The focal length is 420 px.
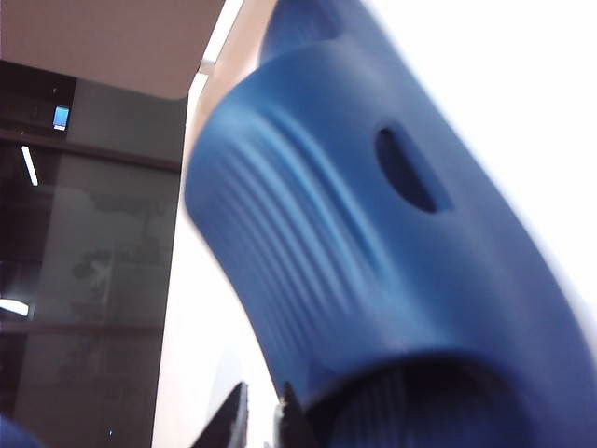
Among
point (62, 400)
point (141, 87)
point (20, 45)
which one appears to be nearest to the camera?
point (20, 45)

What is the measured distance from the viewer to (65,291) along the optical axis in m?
2.396

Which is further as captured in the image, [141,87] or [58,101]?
[58,101]

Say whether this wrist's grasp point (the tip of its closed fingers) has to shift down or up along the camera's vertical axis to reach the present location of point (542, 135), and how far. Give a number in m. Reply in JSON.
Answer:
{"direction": "up", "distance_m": 0.061}

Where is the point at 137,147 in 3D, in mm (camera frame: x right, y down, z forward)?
(-1097, -499, 2808)

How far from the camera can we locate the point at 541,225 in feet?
0.380

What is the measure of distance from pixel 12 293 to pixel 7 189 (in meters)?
0.592

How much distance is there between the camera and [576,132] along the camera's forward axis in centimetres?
11.0

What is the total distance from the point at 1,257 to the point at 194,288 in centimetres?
231.4

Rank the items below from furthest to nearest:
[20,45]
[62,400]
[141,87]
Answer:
1. [62,400]
2. [141,87]
3. [20,45]

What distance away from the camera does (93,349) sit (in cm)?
239.0

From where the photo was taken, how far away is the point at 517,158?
125mm

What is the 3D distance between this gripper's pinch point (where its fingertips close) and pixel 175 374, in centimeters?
51.8

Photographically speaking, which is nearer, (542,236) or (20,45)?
(542,236)

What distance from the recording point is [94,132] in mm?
2701

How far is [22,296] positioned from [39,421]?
2.151ft

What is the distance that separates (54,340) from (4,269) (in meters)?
0.466

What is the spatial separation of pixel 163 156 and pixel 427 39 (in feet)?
9.544

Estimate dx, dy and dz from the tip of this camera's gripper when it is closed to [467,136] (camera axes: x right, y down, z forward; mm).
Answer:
(64, -66, 48)

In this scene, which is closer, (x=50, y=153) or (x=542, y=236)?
(x=542, y=236)

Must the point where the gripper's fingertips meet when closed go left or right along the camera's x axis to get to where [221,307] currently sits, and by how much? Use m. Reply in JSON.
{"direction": "left", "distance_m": 0.069}

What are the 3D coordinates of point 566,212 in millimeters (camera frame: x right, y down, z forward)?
(68, -3, 110)

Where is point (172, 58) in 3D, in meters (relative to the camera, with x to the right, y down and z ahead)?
(-0.177, -0.221, 0.574)

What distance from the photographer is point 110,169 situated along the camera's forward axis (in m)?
2.688

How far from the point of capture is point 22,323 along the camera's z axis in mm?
2264

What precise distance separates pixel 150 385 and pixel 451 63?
8.883 feet

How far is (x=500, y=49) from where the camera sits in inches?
5.38
